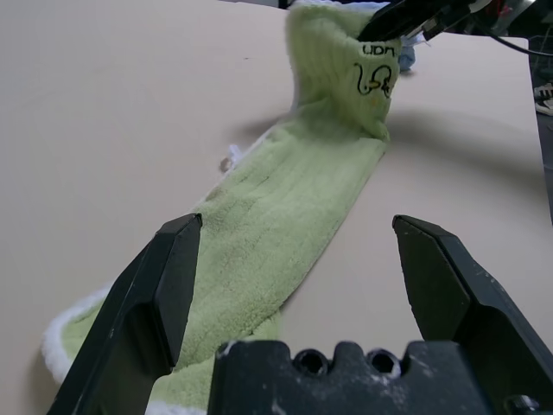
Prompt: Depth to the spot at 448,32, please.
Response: Approximately 59.6 centimeters.

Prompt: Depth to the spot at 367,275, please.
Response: Approximately 24.1 centimeters.

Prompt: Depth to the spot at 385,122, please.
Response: Approximately 38.7 centimeters.

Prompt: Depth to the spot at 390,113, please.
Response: Approximately 40.1 centimeters.

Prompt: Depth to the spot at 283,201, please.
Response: Approximately 28.1 centimeters.

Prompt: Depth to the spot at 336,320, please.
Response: Approximately 21.7 centimeters.

